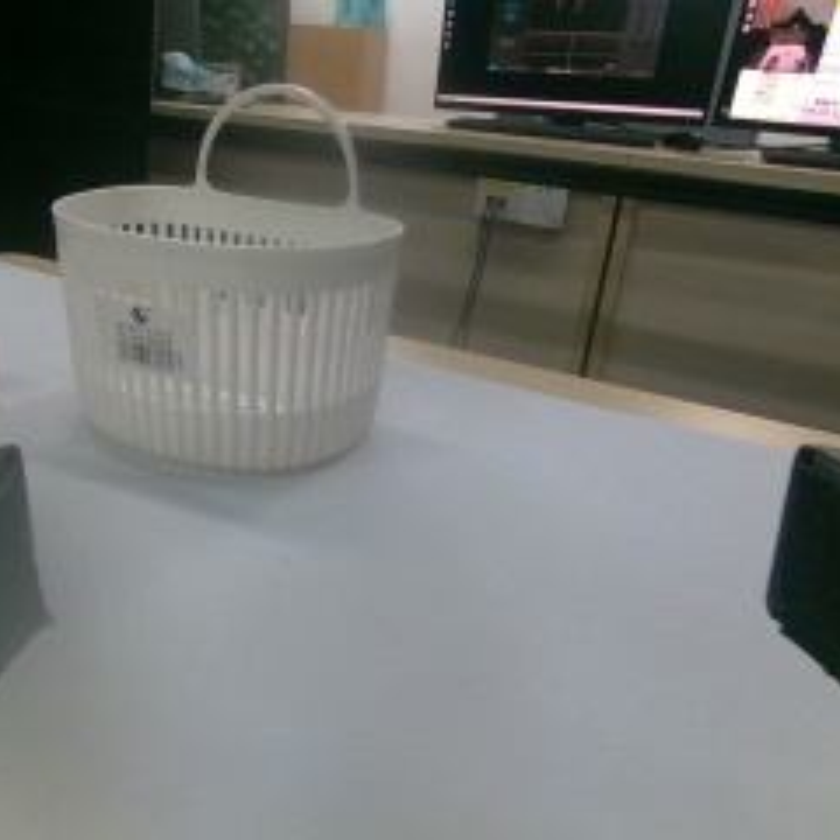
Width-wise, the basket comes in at 0.15m.
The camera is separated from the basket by 0.30m.
